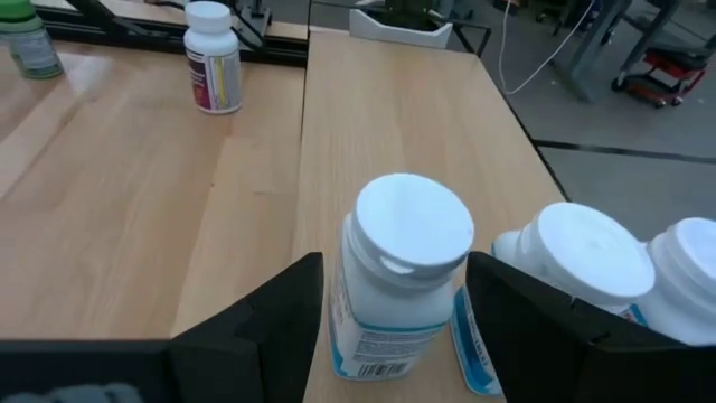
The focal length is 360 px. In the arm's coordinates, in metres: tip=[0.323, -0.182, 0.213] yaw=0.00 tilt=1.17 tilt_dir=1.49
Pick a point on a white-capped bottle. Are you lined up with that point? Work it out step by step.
White-capped bottle: at (404, 279)
Going straight down, the gripper lands at: (394, 266)
Error right in the image ≈ 0.001 m
Error up in the image ≈ -0.008 m
Image right, in the arm's axes = (cos(yaw), sin(yaw)) = (cos(0.00), sin(0.00)) = (1.000, 0.000)
Image up, in the arm's axes = (-sin(yaw), cos(yaw)) = (0.000, 1.000)
Move = error right × image right + error up × image up = 0.001 × (1.000, 0.000) + (-0.008) × (0.000, 1.000) = (0.001, -0.008) m
Goal = tip + move = (0.323, -0.182) + (0.001, -0.008) = (0.324, -0.190) m
Length of the move = √(0.001² + (-0.008)²) = 0.008 m
Lined up (within 0.02 m)? 0.008 < 0.02, so yes
